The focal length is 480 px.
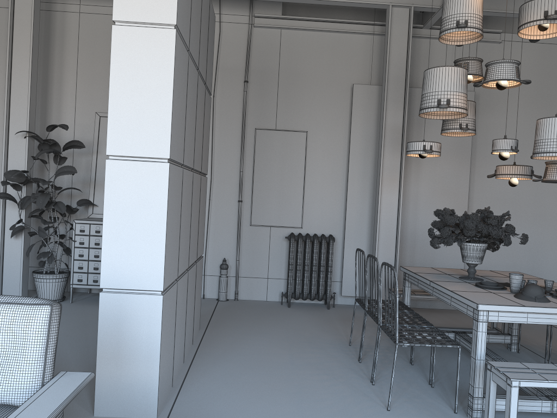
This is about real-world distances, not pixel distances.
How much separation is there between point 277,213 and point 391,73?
7.64ft

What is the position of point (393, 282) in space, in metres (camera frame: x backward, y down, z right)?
(-6.07, 0.93, 1.44)

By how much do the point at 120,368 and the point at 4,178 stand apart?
3899mm

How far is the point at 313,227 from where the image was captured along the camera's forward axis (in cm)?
665

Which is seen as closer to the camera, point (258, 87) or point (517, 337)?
point (517, 337)

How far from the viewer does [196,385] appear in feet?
11.7

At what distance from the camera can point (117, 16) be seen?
294cm

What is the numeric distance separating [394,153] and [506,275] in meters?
2.05

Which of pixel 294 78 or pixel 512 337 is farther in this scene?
pixel 294 78

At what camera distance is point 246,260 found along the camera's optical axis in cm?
662

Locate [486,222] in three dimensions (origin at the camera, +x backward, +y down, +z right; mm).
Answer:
(-3995, 115, 1723)

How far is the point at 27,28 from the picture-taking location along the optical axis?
5833 millimetres

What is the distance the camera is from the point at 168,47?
2956 mm

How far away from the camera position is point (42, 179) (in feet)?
18.4

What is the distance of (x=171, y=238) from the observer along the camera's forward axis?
3.15m

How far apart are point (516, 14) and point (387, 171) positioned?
8.28 ft

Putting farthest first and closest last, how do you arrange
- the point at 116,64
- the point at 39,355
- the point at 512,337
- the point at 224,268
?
1. the point at 224,268
2. the point at 512,337
3. the point at 116,64
4. the point at 39,355

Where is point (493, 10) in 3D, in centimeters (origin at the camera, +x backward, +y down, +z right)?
(-597, -246, 266)

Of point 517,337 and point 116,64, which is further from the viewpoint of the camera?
point 517,337

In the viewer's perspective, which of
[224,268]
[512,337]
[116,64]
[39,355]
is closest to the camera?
[39,355]

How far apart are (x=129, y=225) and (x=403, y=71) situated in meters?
4.32

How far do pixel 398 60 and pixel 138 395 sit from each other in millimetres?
4877

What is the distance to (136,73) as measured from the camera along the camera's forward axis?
2.95 metres
